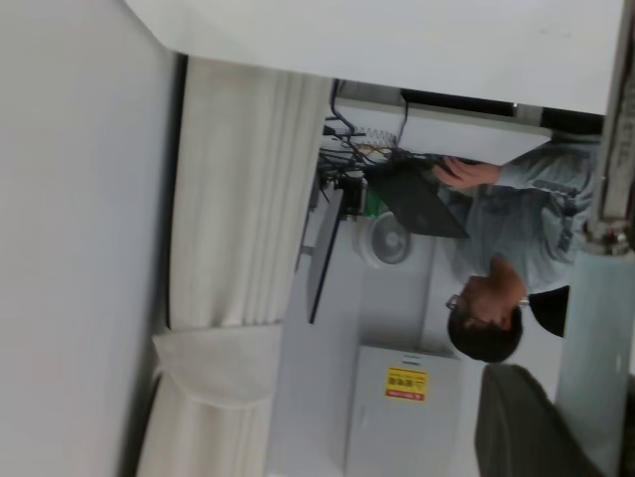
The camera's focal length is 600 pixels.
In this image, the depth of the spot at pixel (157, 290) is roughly 793mm.
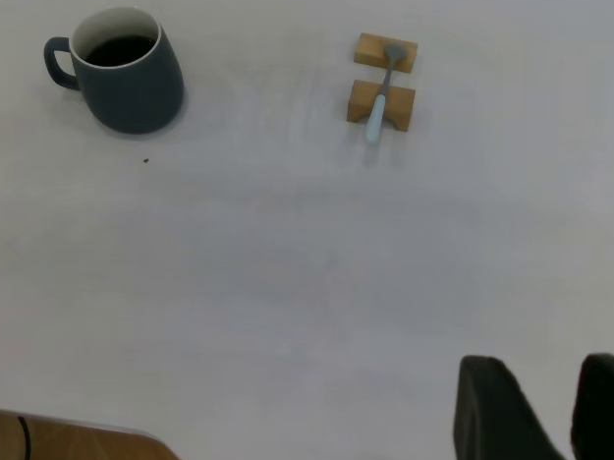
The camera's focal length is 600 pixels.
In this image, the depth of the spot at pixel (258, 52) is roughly 624mm.
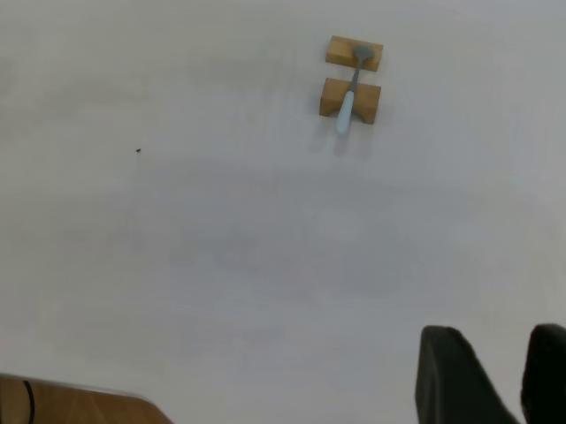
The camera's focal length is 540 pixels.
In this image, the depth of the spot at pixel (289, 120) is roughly 578mm.
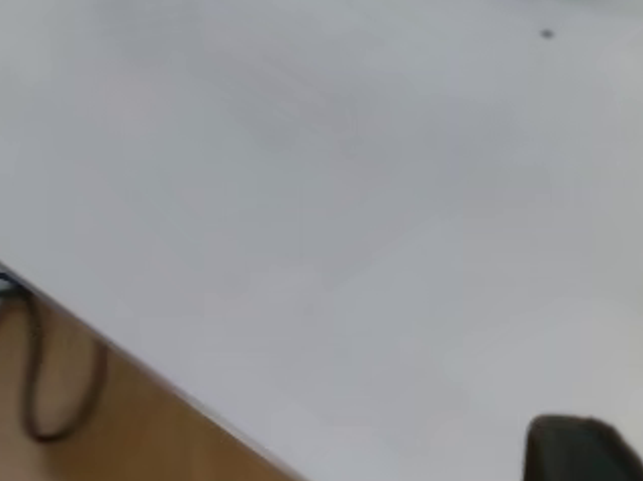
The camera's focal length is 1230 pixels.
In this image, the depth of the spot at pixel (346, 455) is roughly 511mm.
